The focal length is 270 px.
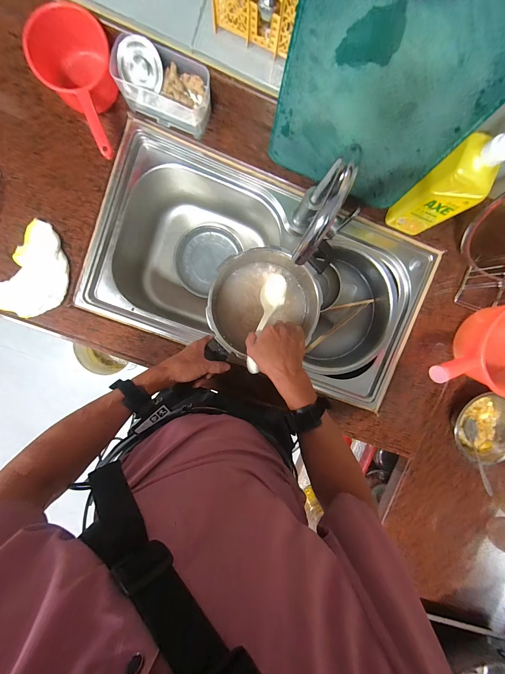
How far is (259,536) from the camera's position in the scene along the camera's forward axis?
23.5cm

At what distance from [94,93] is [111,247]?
272mm

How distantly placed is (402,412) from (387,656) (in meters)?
0.547

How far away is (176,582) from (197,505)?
7.2 centimetres

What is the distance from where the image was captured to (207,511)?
253 mm

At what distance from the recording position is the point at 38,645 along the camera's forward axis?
15.1 centimetres

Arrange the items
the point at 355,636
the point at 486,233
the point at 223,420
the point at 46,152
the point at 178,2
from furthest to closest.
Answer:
the point at 486,233 > the point at 46,152 > the point at 178,2 > the point at 223,420 > the point at 355,636

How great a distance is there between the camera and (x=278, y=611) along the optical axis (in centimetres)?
18.3

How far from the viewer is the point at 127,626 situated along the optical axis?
0.529 ft

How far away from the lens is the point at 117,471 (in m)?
0.280

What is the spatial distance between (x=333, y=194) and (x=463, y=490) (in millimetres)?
817

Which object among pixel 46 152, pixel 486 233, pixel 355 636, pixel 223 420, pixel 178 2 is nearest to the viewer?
pixel 355 636

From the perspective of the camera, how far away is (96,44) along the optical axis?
1.726 ft

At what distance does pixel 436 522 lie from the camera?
0.680 meters

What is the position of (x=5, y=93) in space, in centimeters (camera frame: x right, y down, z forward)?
(-49.8, -48.8, 57.1)

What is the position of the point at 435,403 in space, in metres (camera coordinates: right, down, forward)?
(0.463, 0.172, 0.657)

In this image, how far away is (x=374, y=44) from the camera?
0.363 m

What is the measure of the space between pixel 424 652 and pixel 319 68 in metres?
0.674

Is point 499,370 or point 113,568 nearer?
point 113,568

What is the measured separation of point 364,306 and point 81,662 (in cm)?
75.0

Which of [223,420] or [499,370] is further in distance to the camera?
[499,370]

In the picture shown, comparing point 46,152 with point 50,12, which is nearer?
point 50,12

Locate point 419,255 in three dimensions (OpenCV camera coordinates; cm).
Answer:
(39.9, -19.1, 64.2)
